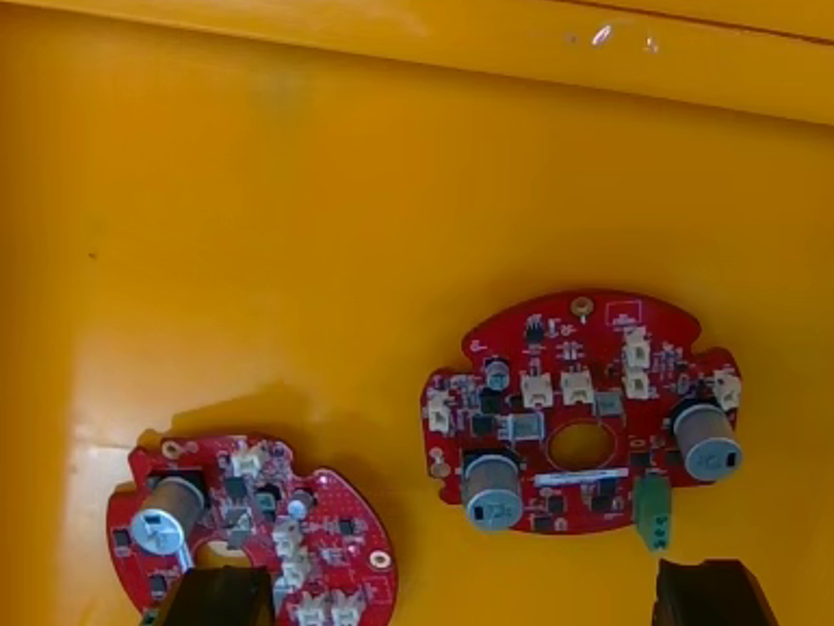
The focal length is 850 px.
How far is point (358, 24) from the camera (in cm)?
15.8
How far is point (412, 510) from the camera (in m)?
0.267
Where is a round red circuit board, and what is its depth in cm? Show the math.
Position in the image: (523, 386)
Edge pixels: (423, 429), (739, 393)
Size in pixels = sqrt((739 - 423)^2 + (429 - 393)^2) = 318 px
True size: about 9.0 cm
Distance = focal length * true size / size in pixels = 850 * 9.0 / 318 = 24.1 cm
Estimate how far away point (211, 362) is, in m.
0.249
